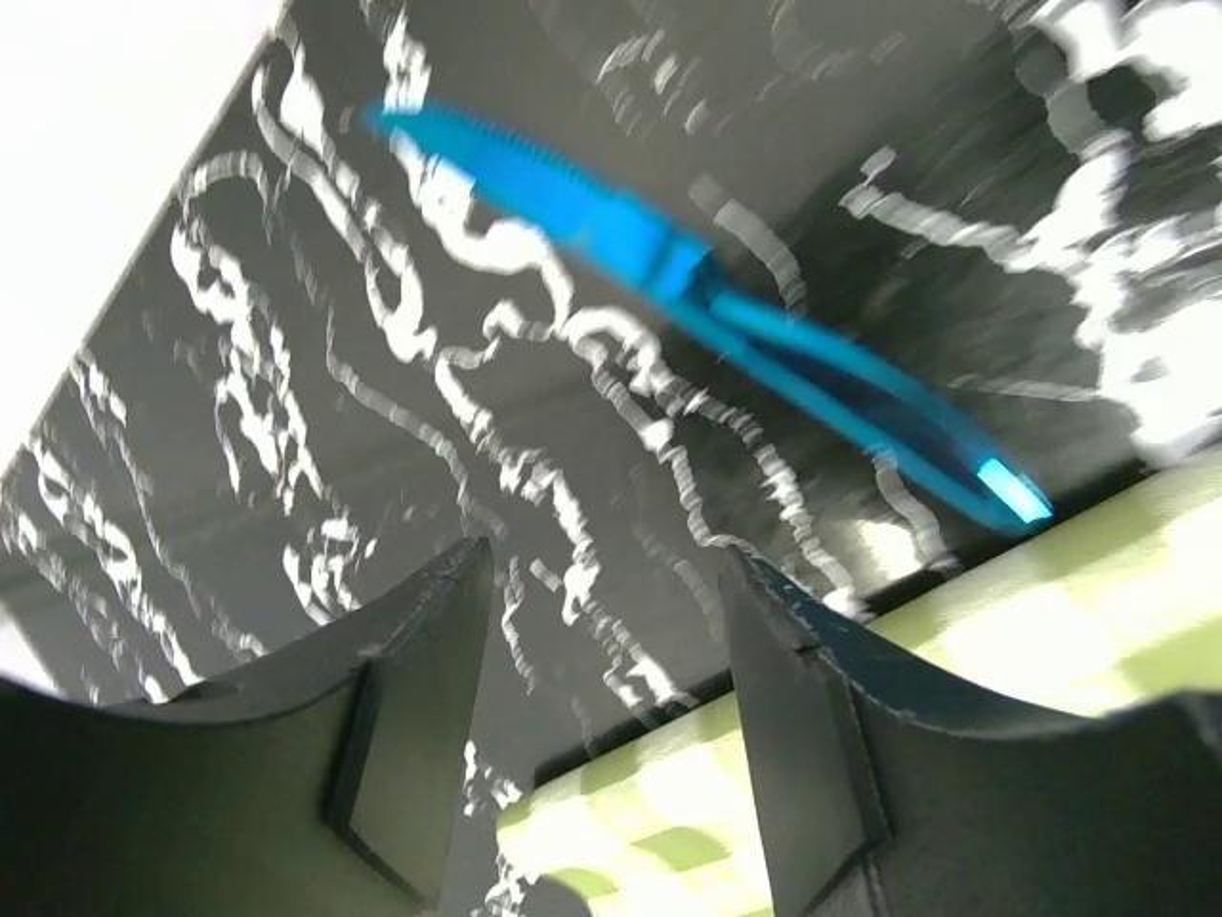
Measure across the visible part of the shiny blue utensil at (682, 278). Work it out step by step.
Physical span ≈ 20.3 cm
Edge pixels: (421, 108), (1048, 517)
Apparent span = √((1048 - 421)² + (517 - 108)²) = 749 px
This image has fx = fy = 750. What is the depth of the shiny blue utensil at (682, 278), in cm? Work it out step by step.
Depth = focal length × physical span / apparent span = 750 × 20.3 / 749 = 20.3 cm
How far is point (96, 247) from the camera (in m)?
0.29
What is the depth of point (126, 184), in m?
0.28
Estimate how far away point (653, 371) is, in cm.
20.9
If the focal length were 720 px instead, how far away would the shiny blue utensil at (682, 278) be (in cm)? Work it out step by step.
Depth = focal length × physical span / apparent span = 720 × 20.3 / 749 = 19.5 cm
